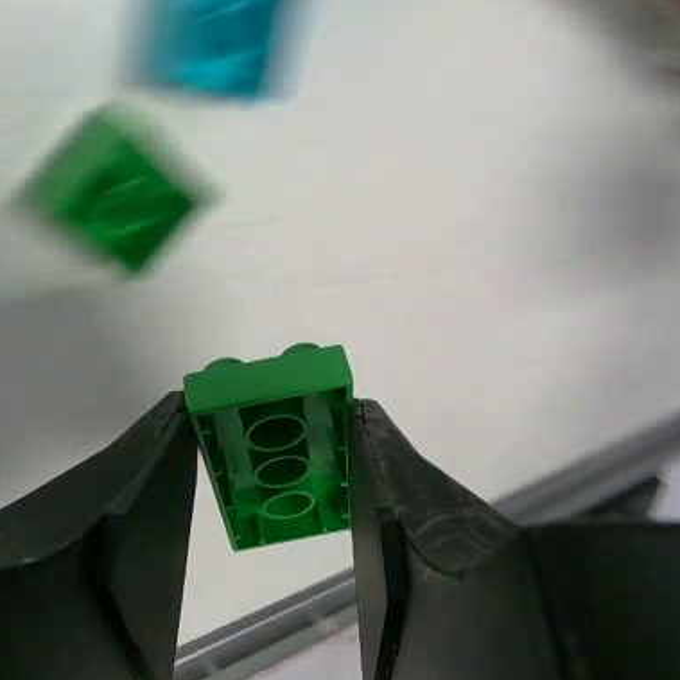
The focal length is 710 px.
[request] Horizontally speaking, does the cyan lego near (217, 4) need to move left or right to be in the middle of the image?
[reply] Right.
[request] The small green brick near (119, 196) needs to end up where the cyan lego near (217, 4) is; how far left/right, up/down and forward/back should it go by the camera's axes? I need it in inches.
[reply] 1 inch right / 2 inches up / 0 inches back.
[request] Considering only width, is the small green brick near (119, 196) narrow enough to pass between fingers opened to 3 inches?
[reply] Yes.
